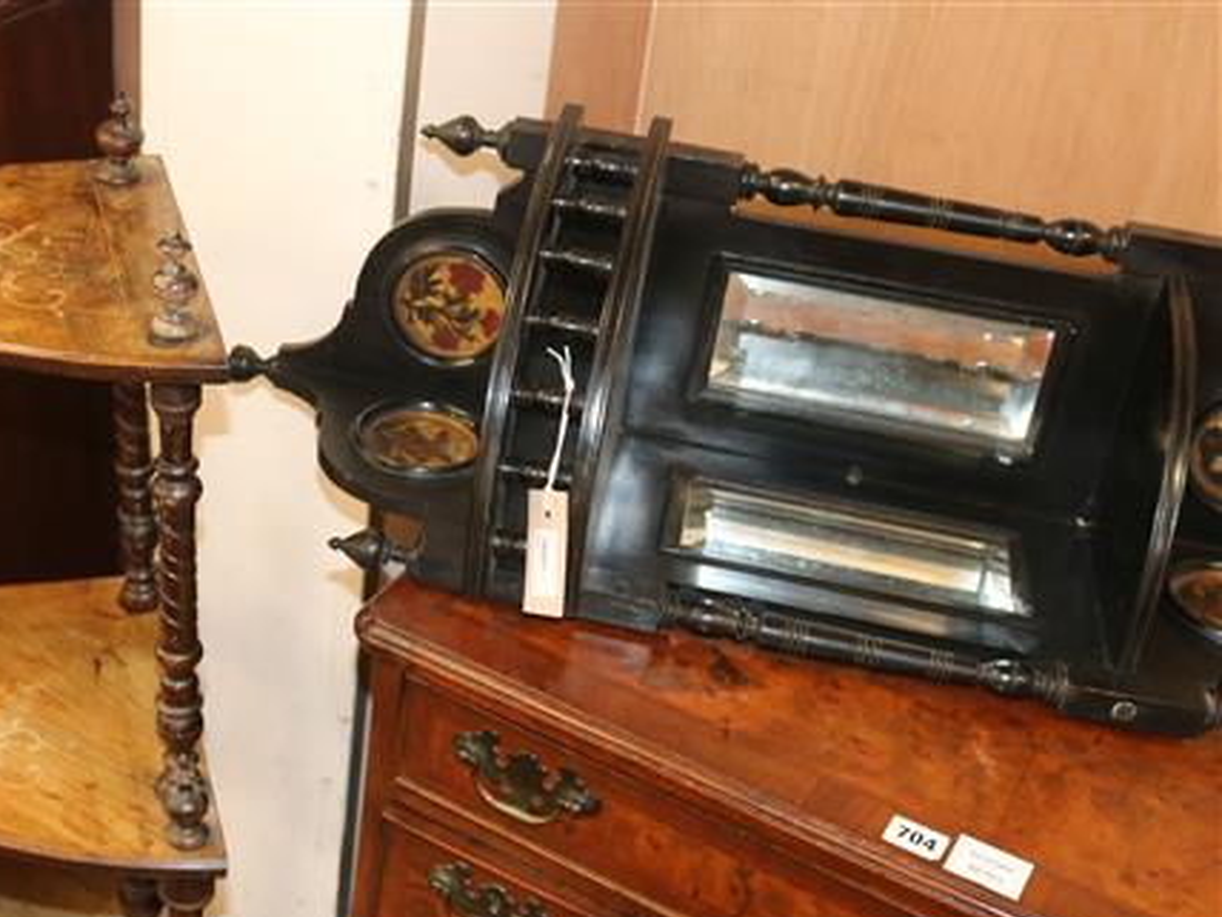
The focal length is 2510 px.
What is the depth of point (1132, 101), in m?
2.127
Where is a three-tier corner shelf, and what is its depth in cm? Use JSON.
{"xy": [7, 709], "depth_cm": 212.6}
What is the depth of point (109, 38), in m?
2.352
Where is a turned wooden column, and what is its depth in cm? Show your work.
Position in the image: (181, 618)
Opposite edges: (175, 384), (187, 847)
Size in pixels = √((187 - 175)² + (847 - 384)²) = 463 px
True size ≈ 36.0 cm
Depth = focal length × true size / size in pixels = 2510 × 36.0 / 463 = 195.2 cm
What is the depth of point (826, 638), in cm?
185.0
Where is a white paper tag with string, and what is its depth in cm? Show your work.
Position in the image: (549, 518)
Opposite edges: (541, 615), (566, 347)
Size in pixels = √((566 - 541)² + (615 - 347)²) = 269 px
True size ≈ 19.9 cm
Depth = focal length × true size / size in pixels = 2510 × 19.9 / 269 = 185.7 cm
